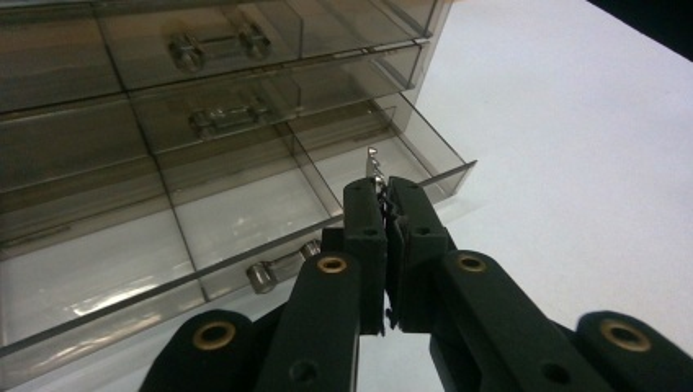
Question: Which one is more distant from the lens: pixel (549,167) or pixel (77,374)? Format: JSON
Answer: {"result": "pixel (549,167)"}

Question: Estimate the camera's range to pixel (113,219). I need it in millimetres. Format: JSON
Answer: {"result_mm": 174}

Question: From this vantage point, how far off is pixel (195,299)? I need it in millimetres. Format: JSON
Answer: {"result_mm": 149}

